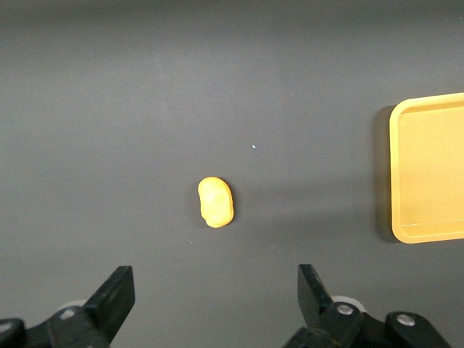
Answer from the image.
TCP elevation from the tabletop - 37 cm
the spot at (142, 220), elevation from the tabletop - 0 cm
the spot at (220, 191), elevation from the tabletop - 4 cm
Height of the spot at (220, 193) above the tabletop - 4 cm
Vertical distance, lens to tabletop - 52 cm
